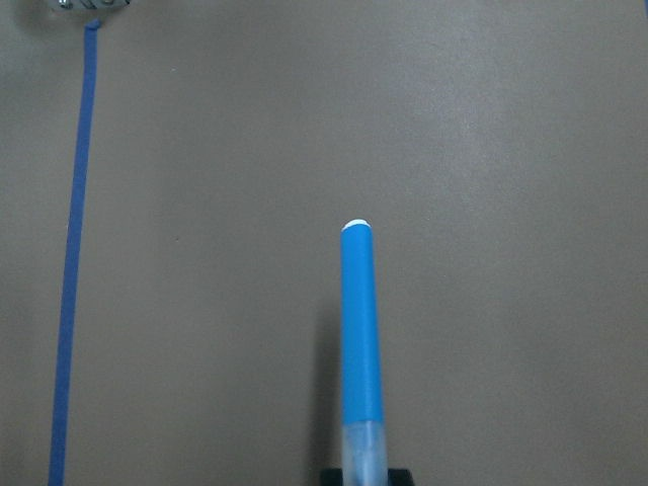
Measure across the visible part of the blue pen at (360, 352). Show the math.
Real size ≈ 1.4 cm
Opposite edges: (343, 353), (379, 352)
Apparent size = √((379 − 343)² + (353 − 352)²) = 36 px
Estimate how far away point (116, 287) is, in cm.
31.1
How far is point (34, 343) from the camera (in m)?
0.31
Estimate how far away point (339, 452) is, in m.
0.27
